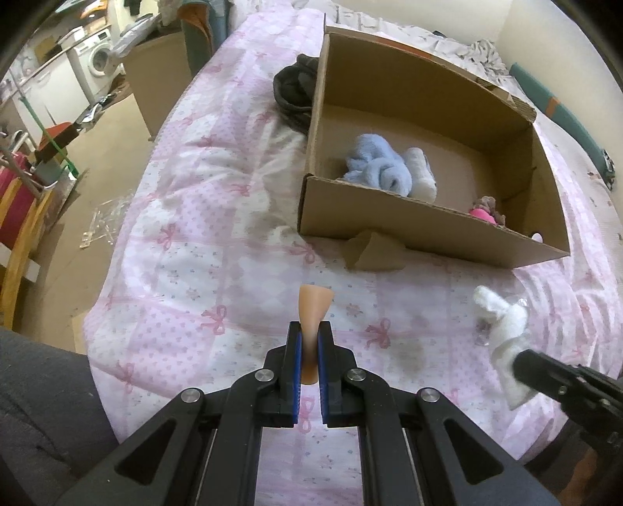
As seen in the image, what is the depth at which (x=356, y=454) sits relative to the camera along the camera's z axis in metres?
0.12

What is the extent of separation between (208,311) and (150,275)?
0.214 feet

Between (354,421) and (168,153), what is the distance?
13.16 inches

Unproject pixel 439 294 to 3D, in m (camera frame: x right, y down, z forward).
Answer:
(0.114, 0.026, 0.187)

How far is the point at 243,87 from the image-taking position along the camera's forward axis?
268mm

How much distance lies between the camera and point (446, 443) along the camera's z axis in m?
0.04

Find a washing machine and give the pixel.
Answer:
[102,58]

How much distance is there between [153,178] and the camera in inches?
9.47

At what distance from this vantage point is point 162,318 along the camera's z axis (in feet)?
0.51

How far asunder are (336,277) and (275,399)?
0.12 m

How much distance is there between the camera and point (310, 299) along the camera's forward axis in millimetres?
117

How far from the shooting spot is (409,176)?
17.9cm

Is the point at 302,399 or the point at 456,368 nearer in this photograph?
the point at 302,399

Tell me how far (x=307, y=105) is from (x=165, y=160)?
194 mm

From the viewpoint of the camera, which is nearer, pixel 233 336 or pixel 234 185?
pixel 233 336

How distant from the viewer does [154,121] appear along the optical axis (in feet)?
2.19

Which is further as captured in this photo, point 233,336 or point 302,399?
point 233,336

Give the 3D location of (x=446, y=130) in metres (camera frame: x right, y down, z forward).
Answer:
(0.182, -0.179, 0.244)

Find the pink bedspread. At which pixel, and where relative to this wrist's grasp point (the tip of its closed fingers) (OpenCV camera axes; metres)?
(187, 218), offset (-0.107, -0.076, 0.060)
